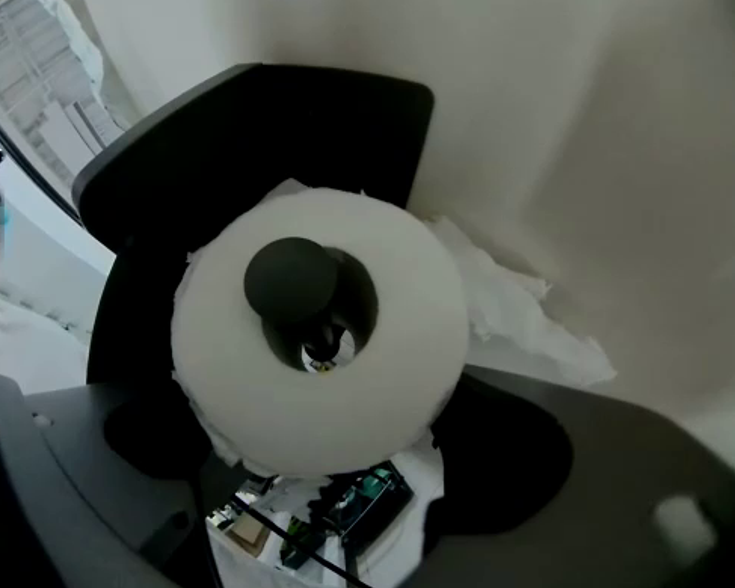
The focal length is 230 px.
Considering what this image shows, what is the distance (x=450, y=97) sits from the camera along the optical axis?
61 mm

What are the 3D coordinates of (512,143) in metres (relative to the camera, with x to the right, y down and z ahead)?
(0.054, -0.050, 0.065)

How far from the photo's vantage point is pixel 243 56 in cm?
6.9

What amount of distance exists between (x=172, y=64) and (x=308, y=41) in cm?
15.6

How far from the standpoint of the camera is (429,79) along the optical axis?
0.058 m

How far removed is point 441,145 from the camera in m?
0.079

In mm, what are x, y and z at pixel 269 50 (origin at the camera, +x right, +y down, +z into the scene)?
(-42, -115, 64)

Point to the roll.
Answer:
[319, 326]

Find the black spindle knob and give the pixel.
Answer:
[292, 278]

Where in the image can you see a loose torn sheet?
(516,309)

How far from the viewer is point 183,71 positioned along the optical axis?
0.287 feet

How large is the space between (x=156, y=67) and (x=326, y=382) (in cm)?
29.4

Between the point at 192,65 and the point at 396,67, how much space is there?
0.158 m

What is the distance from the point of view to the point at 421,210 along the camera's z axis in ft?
0.375

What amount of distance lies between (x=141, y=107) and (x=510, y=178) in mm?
466

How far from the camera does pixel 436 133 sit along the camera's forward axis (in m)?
0.075

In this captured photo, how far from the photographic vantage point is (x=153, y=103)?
0.142 m
